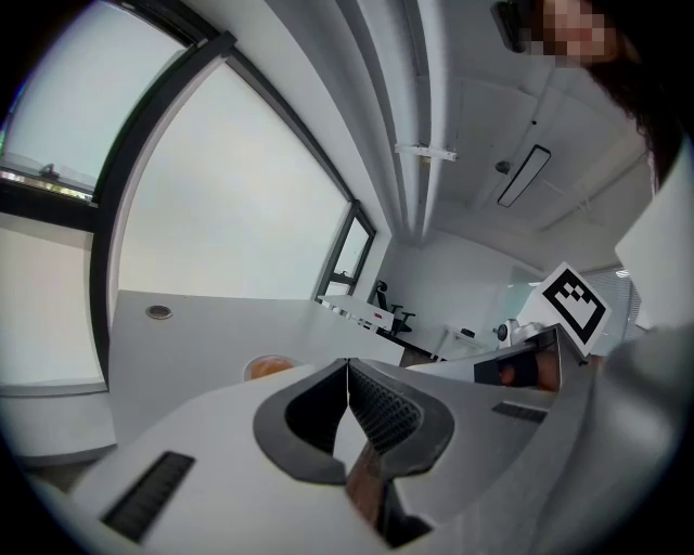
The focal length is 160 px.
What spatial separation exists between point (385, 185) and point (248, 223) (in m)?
1.296

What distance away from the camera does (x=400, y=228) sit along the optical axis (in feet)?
8.269

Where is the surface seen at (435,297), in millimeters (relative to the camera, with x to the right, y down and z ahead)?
(1644, 363, 2824)

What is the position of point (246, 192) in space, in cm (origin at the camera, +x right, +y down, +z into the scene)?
(-54.3, -46.5, 74.5)

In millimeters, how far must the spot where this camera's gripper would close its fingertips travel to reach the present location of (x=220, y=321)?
439

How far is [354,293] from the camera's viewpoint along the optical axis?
2462 millimetres

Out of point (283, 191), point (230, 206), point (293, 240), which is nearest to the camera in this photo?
point (230, 206)

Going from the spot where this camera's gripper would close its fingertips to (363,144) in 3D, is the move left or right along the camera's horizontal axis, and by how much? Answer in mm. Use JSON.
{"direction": "right", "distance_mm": 102}

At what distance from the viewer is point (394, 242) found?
2.633 meters

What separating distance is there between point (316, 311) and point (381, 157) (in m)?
1.291

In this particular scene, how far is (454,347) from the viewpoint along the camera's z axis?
245.1 cm

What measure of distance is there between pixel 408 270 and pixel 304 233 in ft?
7.751

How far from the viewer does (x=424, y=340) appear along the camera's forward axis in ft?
9.186

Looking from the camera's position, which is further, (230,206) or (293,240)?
(293,240)

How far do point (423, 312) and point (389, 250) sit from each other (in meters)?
1.354

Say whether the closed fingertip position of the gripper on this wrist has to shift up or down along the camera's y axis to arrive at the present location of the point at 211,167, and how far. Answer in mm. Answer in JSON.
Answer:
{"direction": "up", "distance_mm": 563}

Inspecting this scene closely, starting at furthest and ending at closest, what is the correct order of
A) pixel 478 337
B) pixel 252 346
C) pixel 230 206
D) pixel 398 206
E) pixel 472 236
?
pixel 472 236
pixel 478 337
pixel 398 206
pixel 230 206
pixel 252 346

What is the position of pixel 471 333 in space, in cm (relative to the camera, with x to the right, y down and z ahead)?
(198.1, 88.5, 217.7)

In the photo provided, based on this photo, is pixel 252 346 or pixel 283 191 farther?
pixel 283 191

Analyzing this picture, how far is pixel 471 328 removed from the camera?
99.13 inches

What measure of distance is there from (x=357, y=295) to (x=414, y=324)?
1.368 m

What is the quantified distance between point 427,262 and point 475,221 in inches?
52.20

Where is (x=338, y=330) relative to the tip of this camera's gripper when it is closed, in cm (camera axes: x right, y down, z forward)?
(-4.3, 16.8, 56.6)

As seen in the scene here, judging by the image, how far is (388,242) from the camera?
2352 mm

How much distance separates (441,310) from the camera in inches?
108.45

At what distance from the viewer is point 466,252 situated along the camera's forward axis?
8.824 feet

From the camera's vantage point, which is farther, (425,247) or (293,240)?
(425,247)
